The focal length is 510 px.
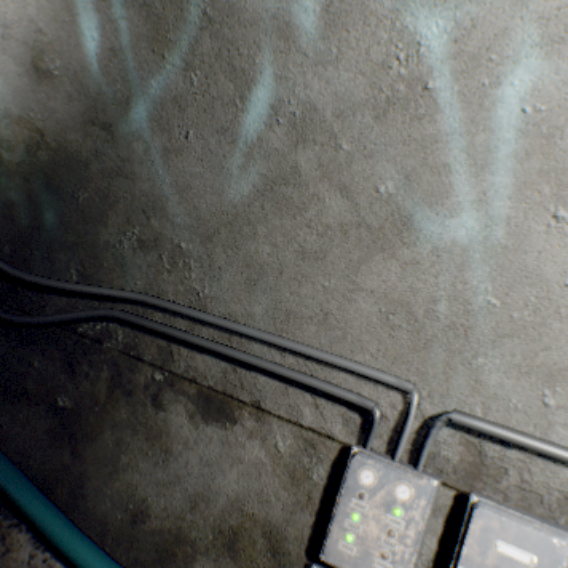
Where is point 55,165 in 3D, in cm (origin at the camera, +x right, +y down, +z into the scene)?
(-107, -55, 237)

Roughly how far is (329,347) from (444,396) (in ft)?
1.45

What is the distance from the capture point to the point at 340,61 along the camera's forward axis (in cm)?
165

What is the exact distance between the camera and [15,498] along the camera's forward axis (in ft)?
7.07

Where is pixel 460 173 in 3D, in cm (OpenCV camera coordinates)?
(54, -34, 160)

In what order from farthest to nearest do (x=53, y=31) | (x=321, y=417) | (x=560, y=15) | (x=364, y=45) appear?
(x=53, y=31), (x=321, y=417), (x=364, y=45), (x=560, y=15)

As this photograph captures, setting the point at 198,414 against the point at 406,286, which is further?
the point at 198,414

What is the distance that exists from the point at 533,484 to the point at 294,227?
1170mm

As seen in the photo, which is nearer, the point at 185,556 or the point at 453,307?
the point at 453,307

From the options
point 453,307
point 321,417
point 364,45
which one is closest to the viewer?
point 364,45

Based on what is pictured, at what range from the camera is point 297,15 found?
1.65m

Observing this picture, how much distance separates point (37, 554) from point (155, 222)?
5.19ft

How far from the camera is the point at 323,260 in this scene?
1902 mm

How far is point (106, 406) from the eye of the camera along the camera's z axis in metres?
2.32

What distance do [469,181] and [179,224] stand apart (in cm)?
117

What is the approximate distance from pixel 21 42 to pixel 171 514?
2102mm

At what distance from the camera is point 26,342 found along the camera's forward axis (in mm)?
2477

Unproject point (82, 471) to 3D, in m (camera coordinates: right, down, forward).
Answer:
(-0.92, 0.86, 2.28)

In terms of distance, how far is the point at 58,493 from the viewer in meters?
2.28

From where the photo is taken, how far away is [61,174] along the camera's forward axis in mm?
2367

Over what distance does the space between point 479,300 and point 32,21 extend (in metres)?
2.08

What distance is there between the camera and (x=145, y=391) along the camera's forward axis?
225 cm
